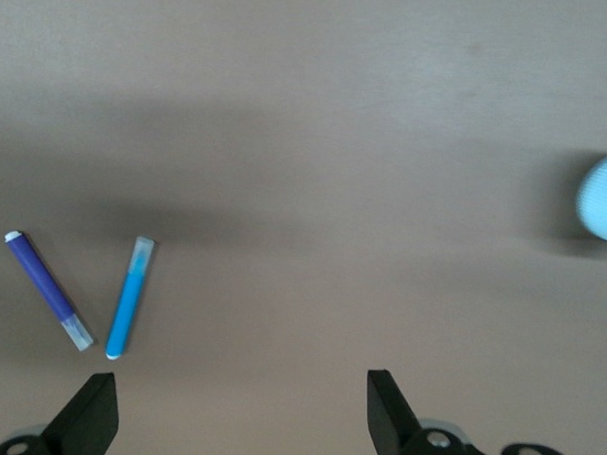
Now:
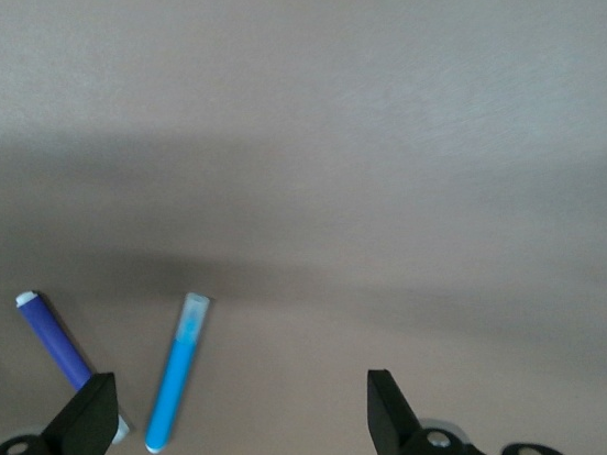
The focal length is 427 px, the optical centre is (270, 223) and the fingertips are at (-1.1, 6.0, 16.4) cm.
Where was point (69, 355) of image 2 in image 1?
[48, 284]
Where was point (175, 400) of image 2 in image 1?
[128, 319]
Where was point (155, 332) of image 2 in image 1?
[115, 265]
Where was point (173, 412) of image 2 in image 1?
[126, 328]
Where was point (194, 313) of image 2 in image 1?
[142, 252]
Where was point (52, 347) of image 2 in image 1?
[34, 277]
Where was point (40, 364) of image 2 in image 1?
[24, 289]
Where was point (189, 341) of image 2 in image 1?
[139, 273]
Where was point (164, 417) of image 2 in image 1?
[120, 332]
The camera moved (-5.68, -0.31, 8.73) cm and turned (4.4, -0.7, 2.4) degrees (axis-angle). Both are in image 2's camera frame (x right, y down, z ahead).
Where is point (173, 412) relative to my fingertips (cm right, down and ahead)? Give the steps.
In image 1: (126, 328)
Lens distortion: small
With the camera's turn undone = (126, 328) rotated by (-4.4, 0.7, -2.4) degrees = (134, 369)
Parallax in y = 369 - 412 = -43 px
Pixels from centre = 369 - 223 = 146 px
Depth = (focal length * move down - pixels from centre * move ahead) / parallax = (427 * (-0.31) - 146 * 8.73) / (-43) = (-132.37 - 1274.58) / (-43) = -1406.95 / (-43) = 32.7 cm
Right of the camera ~ -7.5 cm
Down from the camera ~ 14.6 cm
From the fingertips = (right, down, depth) - fingertips = (-7.5, 14.6, 32.7) - (-1.1, 6.0, 16.4) = (-6.4, 8.6, 16.3) cm
Between the fingers? no
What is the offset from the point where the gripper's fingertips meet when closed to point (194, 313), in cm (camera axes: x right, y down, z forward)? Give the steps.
In image 1: (142, 252)
Lens distortion: small
With the camera's turn undone = (142, 252) rotated by (-4.4, 0.7, -2.4) degrees = (149, 290)
Parallax in x = 149 - 194 = -45 px
Pixels from centre = 149 - 270 = -121 px
Depth = (focal length * move right - pixels from centre * move ahead) / parallax = (427 * (-5.68) - (-121) * 8.73) / (-45) = (-2425.36 - (-1056.33)) / (-45) = -1369.03 / (-45) = 30.4 cm
Right of the camera = (x - centre x) * depth / focal length = (194 - 270) * 30.4 / 427 = -5.4 cm
Down from the camera = (y - centre y) * depth / focal length = (313 - 223) * 30.4 / 427 = 6.4 cm
From the fingertips = (right, down, depth) - fingertips = (-5.4, 6.4, 30.4) - (-1.1, 6.0, 16.4) = (-4.3, 0.4, 14.0) cm
Between the fingers? no
